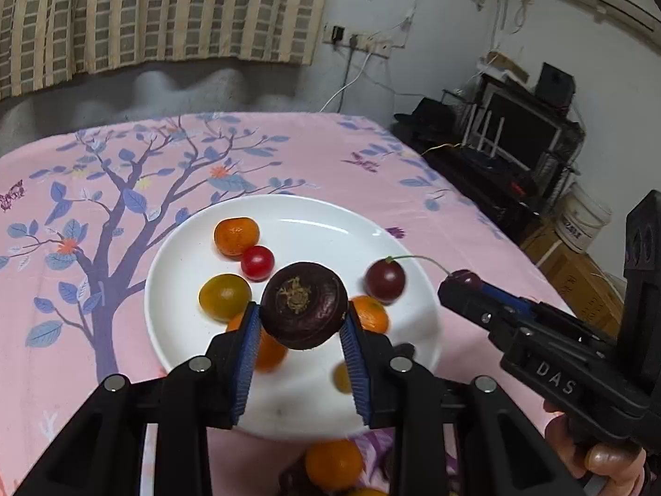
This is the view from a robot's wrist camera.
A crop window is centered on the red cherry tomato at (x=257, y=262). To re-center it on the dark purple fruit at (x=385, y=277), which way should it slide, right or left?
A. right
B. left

A

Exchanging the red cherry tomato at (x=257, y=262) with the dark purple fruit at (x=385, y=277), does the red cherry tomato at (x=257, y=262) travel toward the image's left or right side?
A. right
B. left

A

